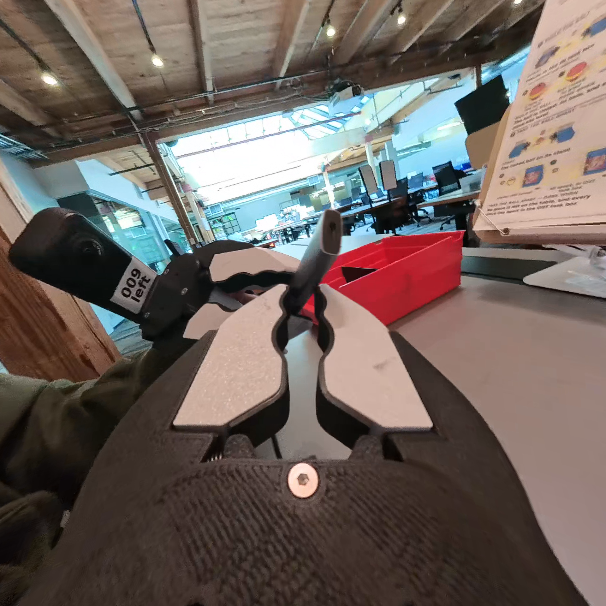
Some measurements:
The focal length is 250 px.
[INFO] Euclidean distance the smooth grey table at (511, 377) to the glossy red plastic bin at (406, 275) (cm): 20.3
[INFO] the smooth grey table at (511, 377) z distance from camera (cm): 26.1
[INFO] camera range to the glossy red plastic bin at (406, 275) (cm): 41.7
[INFO] viewer distance to point (489, 199) (cm): 40.3
[INFO] nearest to cam (point (537, 317)|point (39, 231)): point (39, 231)
[INFO] point (537, 317) / point (554, 204) distance (cm): 14.5
[INFO] point (130, 147) → point (33, 314) length (cm): 514.4
